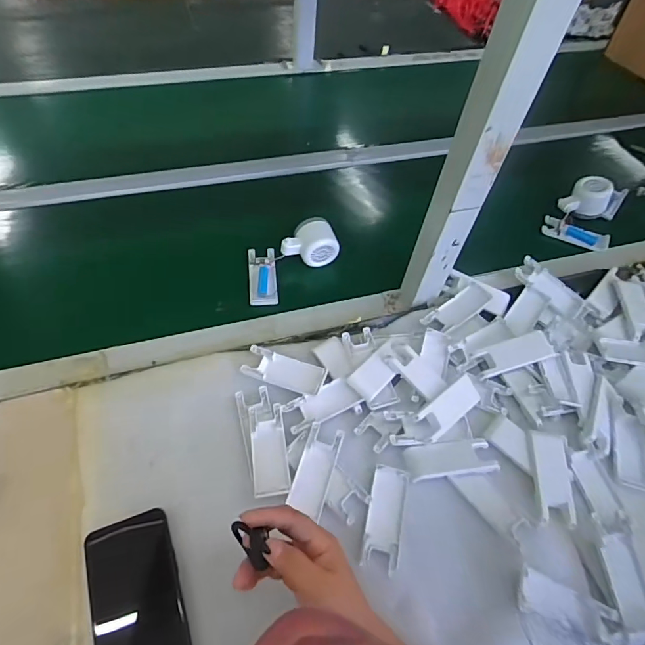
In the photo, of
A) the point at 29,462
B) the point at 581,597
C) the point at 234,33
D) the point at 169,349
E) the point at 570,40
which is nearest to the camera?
the point at 581,597

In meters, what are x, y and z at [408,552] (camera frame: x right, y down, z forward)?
(0.087, 0.235, 0.446)

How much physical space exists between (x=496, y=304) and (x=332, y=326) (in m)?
0.234

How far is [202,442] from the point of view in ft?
1.621

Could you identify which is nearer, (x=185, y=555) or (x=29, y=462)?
(x=185, y=555)

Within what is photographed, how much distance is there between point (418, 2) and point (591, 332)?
1.204 metres

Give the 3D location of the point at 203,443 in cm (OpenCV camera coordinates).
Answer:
(-13.7, 13.8, 49.4)

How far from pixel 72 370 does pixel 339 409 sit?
334 millimetres

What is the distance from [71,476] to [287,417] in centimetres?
24.3

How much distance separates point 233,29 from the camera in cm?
115.8

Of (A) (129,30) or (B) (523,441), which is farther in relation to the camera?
(A) (129,30)

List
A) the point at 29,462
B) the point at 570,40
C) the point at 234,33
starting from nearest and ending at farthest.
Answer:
the point at 29,462 → the point at 234,33 → the point at 570,40

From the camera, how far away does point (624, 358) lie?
0.571 metres

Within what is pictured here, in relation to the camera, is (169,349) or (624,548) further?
(169,349)

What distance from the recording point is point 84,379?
52.3 cm

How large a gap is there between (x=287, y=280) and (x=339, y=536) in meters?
0.373

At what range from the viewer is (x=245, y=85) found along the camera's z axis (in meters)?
1.154

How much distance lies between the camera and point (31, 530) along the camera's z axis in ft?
1.457

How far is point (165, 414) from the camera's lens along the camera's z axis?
506mm

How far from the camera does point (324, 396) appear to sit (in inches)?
20.37

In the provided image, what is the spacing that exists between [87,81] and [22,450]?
2.712ft

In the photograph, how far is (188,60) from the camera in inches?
47.13

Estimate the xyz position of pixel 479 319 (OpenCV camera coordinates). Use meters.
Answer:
(0.215, -0.004, 0.594)
